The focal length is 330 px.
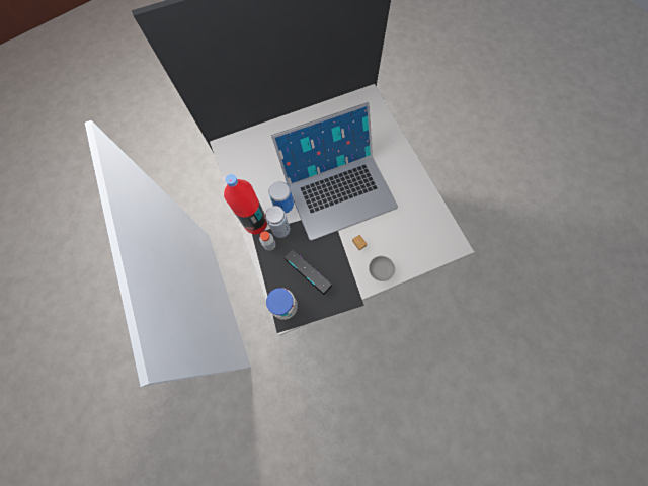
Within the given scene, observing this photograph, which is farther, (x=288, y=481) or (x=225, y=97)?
(x=288, y=481)

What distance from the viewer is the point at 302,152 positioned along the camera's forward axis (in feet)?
3.70

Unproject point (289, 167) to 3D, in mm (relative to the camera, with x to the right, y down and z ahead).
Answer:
(-123, -266, 1151)

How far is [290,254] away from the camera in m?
1.10

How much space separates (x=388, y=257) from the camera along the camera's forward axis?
1.10m

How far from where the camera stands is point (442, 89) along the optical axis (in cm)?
236.8

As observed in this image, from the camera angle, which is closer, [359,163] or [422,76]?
[359,163]

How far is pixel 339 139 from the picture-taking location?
1142mm

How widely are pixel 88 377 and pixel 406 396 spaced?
1728 mm

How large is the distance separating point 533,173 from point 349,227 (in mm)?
1653

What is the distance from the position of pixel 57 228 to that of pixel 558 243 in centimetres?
312.3

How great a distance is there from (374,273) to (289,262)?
0.29 metres

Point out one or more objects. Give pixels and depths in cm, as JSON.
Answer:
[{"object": "box", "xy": [308, 271], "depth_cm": 107.7}, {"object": "bottle", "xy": [245, 205], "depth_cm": 94.7}, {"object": "jar", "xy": [277, 221], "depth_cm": 102.4}]

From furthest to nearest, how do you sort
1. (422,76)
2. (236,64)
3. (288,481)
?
1. (422,76)
2. (288,481)
3. (236,64)

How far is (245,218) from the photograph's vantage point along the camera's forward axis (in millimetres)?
1024

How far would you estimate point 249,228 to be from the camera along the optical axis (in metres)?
1.11

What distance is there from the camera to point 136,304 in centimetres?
86.8

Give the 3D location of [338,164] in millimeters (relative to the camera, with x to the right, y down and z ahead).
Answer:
(55, -292, 1213)
